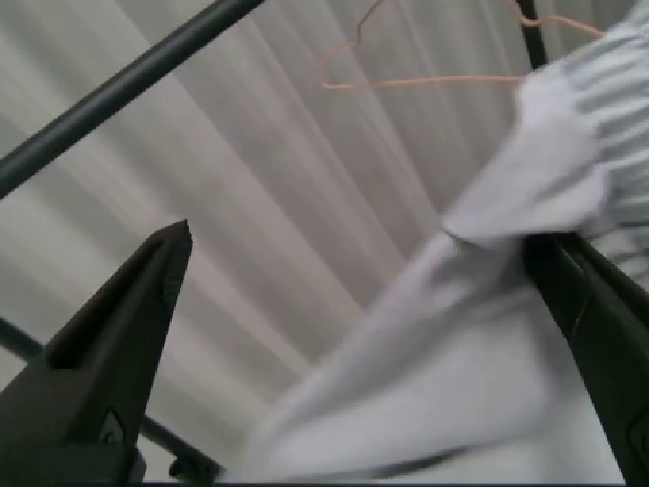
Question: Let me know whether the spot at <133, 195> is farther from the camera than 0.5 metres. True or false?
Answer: true

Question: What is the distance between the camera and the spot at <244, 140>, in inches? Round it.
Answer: 42 inches

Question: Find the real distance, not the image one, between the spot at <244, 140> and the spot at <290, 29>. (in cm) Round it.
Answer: 27 centimetres

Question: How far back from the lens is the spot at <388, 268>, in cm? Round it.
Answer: 141 centimetres

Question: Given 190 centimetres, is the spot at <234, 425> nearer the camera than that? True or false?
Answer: true

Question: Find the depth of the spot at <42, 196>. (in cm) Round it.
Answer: 89 centimetres

